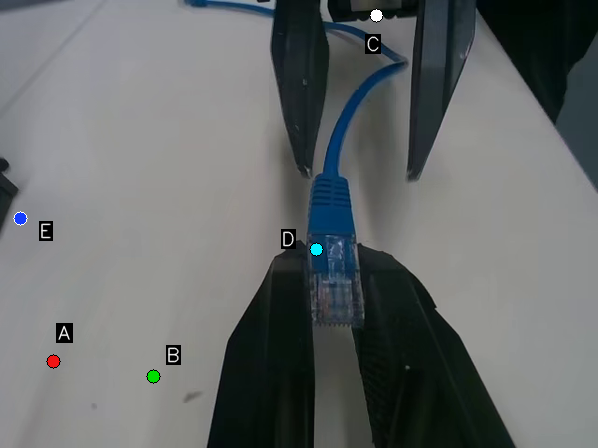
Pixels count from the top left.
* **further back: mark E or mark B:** mark E
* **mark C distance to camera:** 150mm
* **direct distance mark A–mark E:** 111mm
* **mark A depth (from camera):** 157mm
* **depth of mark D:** 86mm
